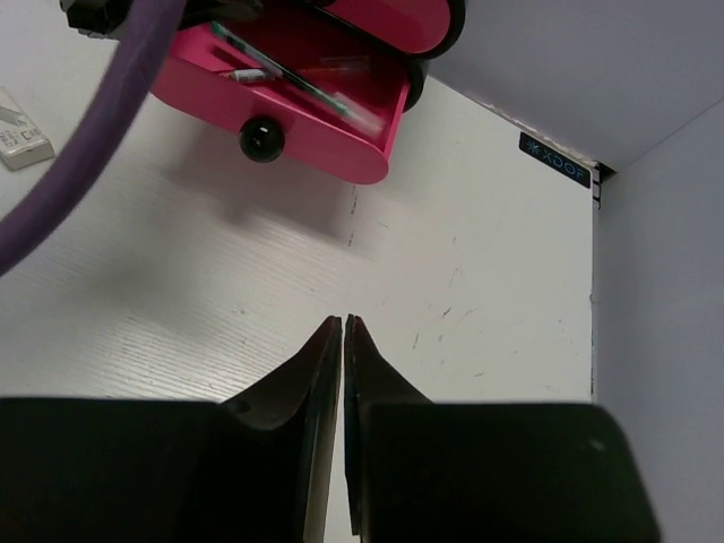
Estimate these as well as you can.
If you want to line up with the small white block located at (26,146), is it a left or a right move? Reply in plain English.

In this image, the small white block located at (26,146) sits on the gripper's left.

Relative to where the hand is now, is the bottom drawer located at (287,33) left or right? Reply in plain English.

For alignment with the bottom drawer located at (287,33), the direction of travel is left.

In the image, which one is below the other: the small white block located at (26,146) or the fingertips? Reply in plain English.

In the image, the fingertips are below the small white block located at (26,146).

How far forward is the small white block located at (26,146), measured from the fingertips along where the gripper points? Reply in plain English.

The approach-axis offset between the TCP and the small white block located at (26,146) is 18.2 centimeters.

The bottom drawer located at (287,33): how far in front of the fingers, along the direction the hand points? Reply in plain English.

Along where the gripper points, the separation between its tips and the bottom drawer located at (287,33) is 28.0 centimeters.

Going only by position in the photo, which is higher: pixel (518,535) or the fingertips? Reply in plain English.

In the photo, the fingertips appear higher than pixel (518,535).

